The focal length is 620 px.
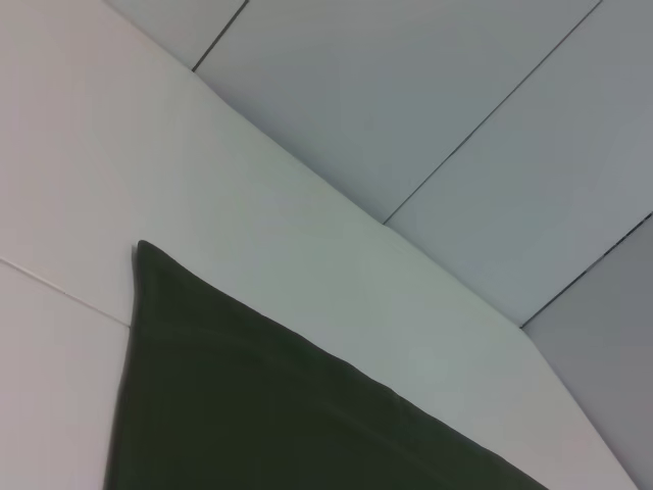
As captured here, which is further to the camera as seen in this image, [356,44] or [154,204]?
[356,44]

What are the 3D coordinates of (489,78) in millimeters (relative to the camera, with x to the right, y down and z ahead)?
(251, -253, 927)

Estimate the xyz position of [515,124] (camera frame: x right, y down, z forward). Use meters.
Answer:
(0.304, -0.193, 0.968)

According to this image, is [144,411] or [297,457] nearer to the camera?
[144,411]

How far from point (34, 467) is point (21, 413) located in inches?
0.92

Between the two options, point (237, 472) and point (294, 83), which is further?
point (294, 83)

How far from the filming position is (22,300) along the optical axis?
0.289 metres

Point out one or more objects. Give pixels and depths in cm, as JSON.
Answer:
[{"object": "pale table", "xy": [62, 153], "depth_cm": 42.2}, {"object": "shirt", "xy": [254, 407], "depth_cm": 35.3}]

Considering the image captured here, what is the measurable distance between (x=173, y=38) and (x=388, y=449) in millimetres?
630

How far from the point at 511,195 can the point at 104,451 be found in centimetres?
88.6

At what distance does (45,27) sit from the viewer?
58.1 cm

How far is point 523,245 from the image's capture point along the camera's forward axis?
1.072m

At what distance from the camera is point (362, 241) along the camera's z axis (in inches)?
32.74

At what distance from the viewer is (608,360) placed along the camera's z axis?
3.304 feet

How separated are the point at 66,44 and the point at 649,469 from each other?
0.915 meters

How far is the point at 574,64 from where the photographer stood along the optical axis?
93.2 centimetres

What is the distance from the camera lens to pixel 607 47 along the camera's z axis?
92.5 centimetres

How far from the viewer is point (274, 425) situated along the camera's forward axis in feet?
1.164
